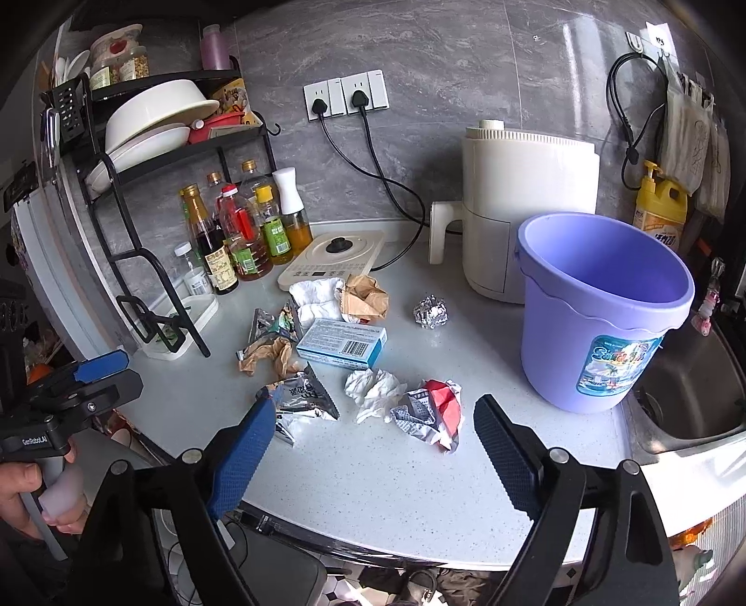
<question>Where along the depth axis is the red-and-silver wrapper at [432, 410], counting from the camera? (Unit: millimeters) Digits only.</question>
<answer>245</answer>
<question>Where along the depth axis is the foil ball at [431, 312], counting from the camera? (Unit: millimeters) Digits only.</question>
<answer>372</answer>
<question>Where along the depth axis is the white tissue at [373, 390], counting from the camera? (Unit: millimeters) Digits only.</question>
<answer>307</answer>
<question>Where along the depth axis is the purple bucket at [602, 318], counting from the camera? (Unit: millimeters) Digits only.</question>
<answer>154</answer>
<question>check: width of the foil ball at [431, 312] < 75mm? Yes or no?</question>
<answer>yes</answer>
<question>How far apart, point to point, are the red-and-silver wrapper at [432, 410] and the purple bucket at [602, 318]? (Unit: millimeters) Digits only.</question>
<answer>163</answer>
